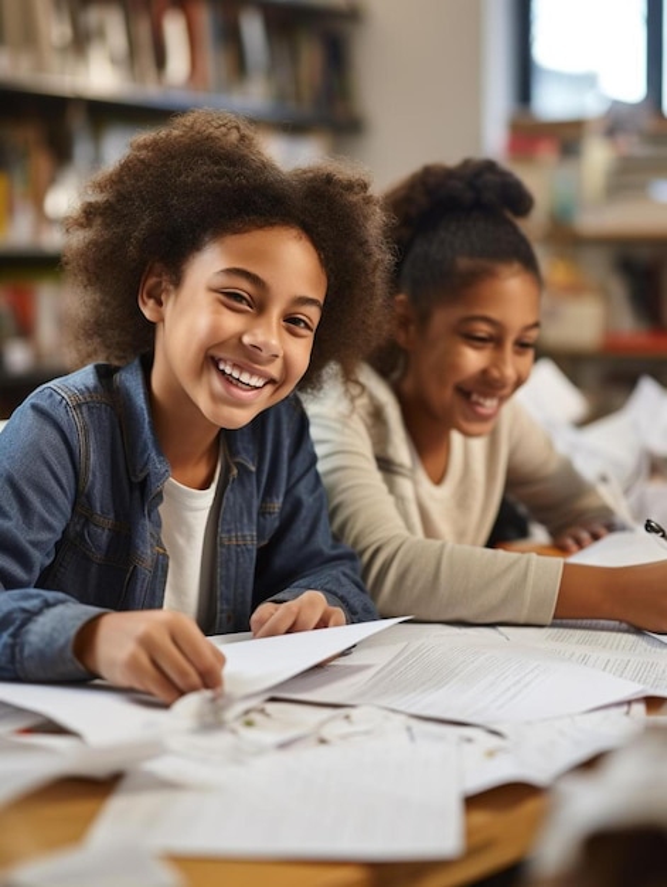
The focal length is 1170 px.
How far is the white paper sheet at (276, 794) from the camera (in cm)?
64.3
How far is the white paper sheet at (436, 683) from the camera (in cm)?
89.3
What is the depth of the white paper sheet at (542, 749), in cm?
76.1
